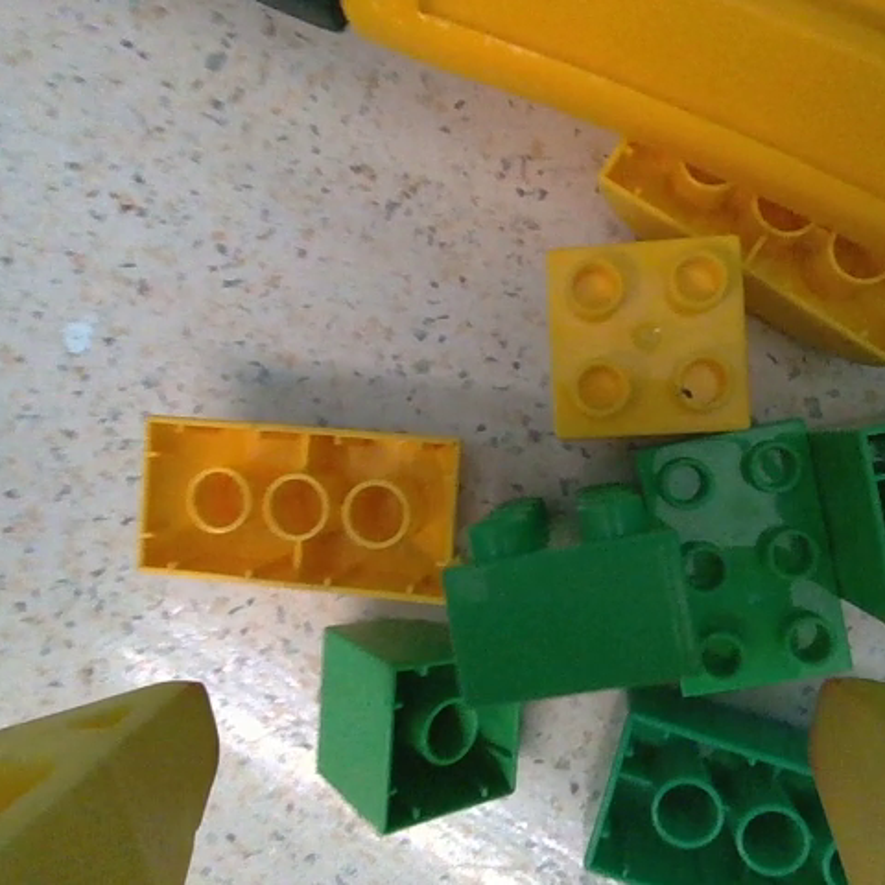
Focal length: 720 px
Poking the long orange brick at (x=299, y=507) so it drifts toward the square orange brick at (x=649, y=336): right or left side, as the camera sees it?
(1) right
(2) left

2

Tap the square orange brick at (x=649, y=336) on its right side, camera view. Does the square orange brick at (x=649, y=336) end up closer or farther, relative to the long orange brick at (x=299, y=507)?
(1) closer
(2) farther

1

